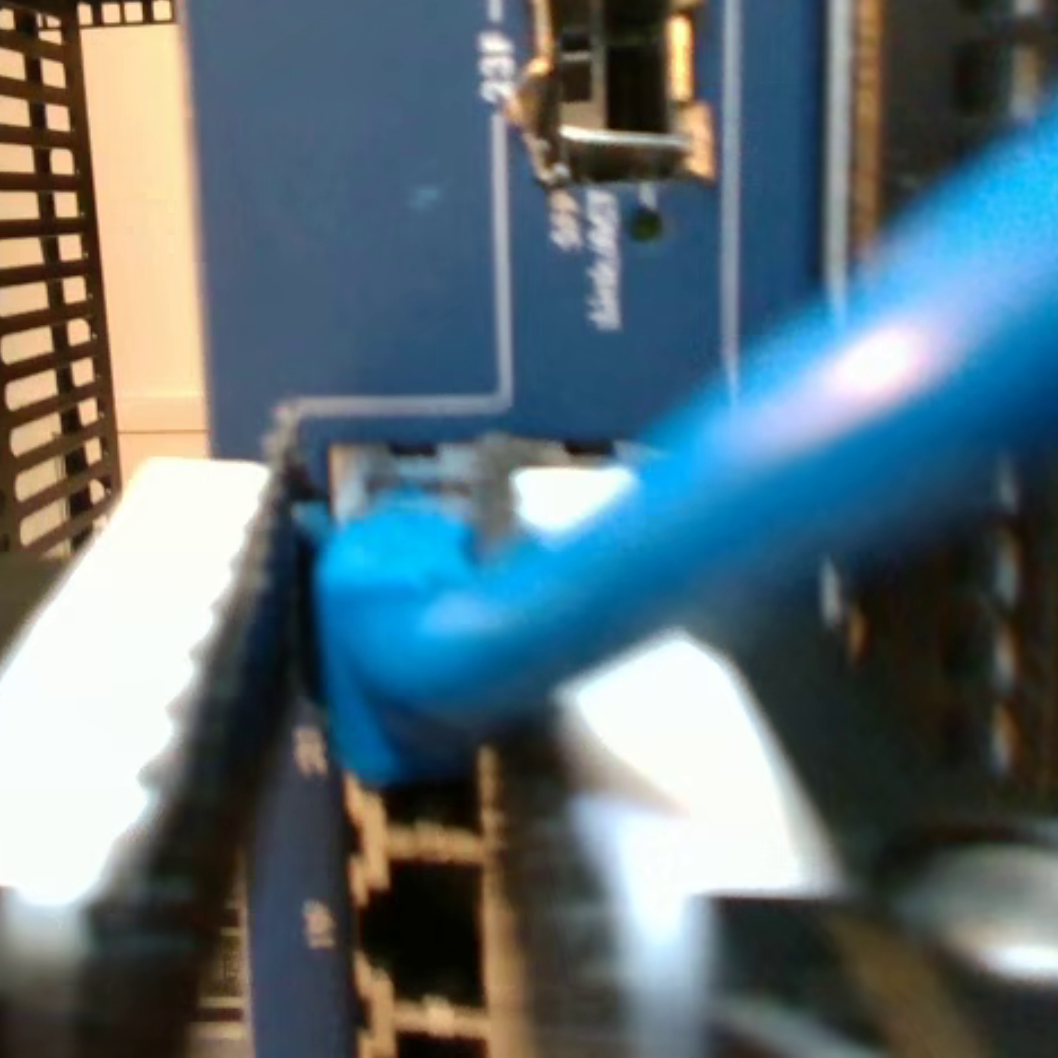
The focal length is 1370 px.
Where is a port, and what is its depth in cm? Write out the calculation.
Pixel: (609, 109)
Edges: (521, 81), (695, 72)
Apparent span = √((695 − 521)² + (81 − 72)²) = 174 px
Real span ≈ 1.2 cm
Depth = focal length × real span ÷ apparent span = 1370 × 1.2 ÷ 174 = 9.4 cm
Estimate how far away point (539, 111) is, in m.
0.095
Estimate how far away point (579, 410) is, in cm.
9.9
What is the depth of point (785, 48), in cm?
9.2
